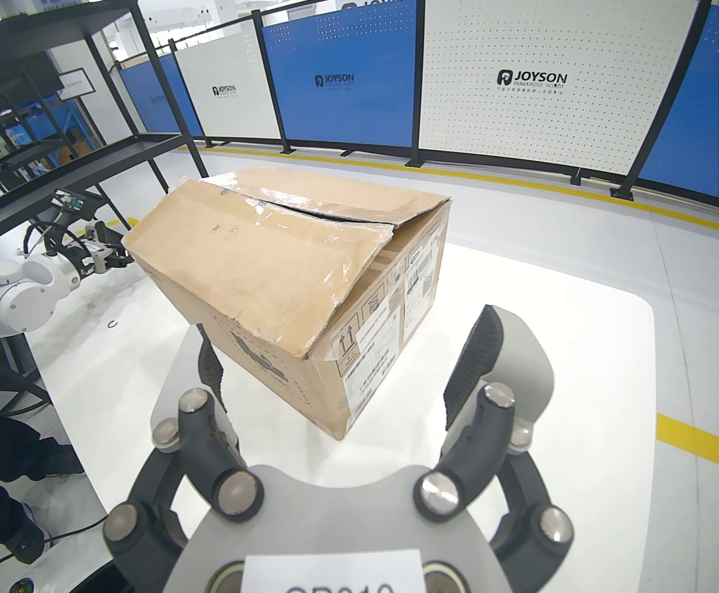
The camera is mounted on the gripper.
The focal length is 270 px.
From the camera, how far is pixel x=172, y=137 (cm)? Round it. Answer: 84
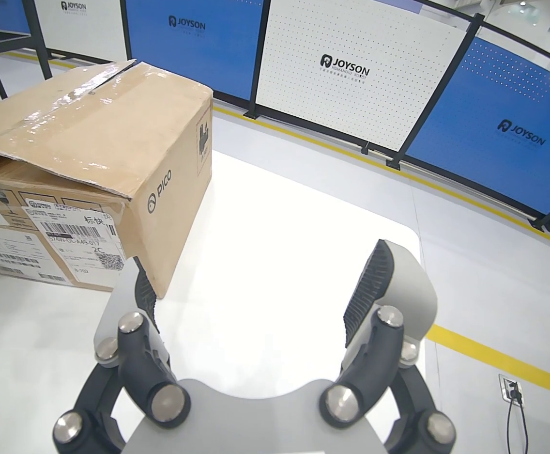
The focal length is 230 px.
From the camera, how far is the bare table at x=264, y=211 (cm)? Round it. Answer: 45
